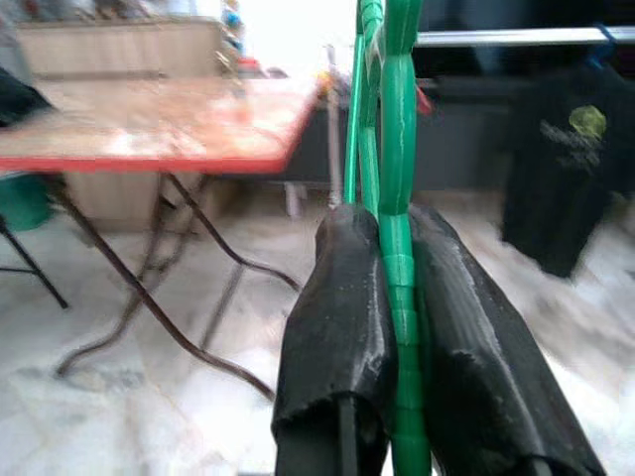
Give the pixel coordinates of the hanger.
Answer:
[399, 179]

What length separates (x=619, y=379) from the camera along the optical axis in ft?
3.367

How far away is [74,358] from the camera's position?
40.33 inches

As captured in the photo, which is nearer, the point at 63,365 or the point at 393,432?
the point at 393,432

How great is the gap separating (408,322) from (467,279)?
0.012 metres

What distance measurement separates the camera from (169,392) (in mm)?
1007

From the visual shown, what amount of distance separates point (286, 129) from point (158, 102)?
385mm

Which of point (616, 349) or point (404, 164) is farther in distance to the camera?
point (616, 349)

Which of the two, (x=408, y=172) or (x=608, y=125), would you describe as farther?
(x=608, y=125)

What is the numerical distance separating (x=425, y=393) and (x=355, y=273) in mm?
22

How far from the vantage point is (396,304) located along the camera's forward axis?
0.225ft

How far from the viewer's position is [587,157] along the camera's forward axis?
1050mm

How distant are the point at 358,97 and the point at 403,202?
2.45 inches

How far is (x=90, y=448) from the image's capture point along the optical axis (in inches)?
34.61

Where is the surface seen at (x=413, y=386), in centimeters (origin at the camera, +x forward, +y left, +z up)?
(6.4, -1.6, -2.4)

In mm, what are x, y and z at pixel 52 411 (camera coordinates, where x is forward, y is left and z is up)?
(961, 639, -424)

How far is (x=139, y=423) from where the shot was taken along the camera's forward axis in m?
0.932

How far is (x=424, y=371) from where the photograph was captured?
63 mm
